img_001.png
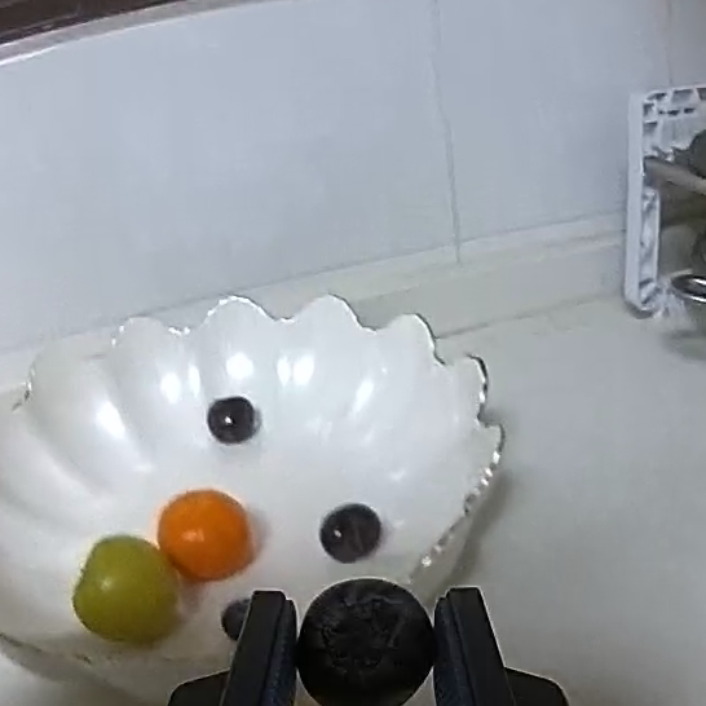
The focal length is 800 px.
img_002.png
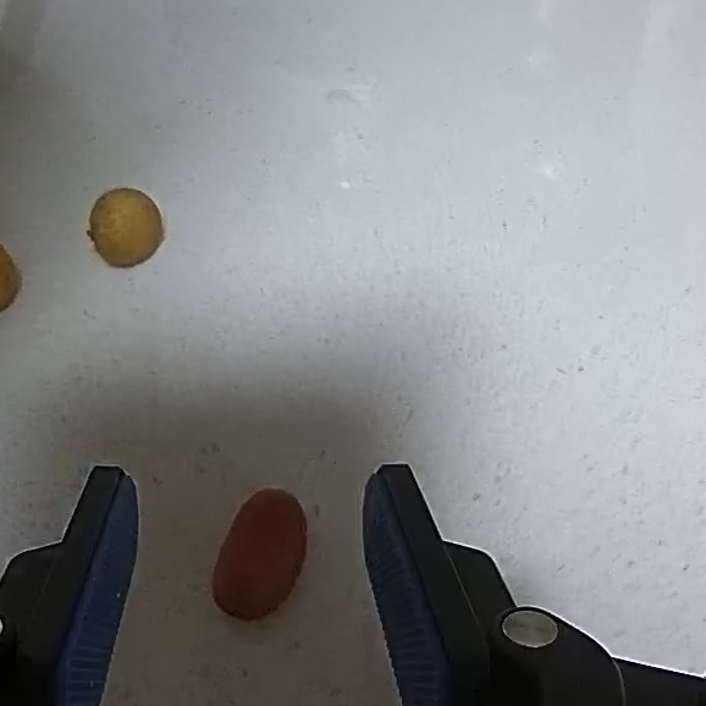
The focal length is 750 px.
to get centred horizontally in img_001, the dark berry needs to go right.
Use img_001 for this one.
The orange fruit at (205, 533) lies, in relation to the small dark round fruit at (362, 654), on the left side of it in the image.
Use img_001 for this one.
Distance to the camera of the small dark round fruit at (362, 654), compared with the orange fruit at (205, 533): closer.
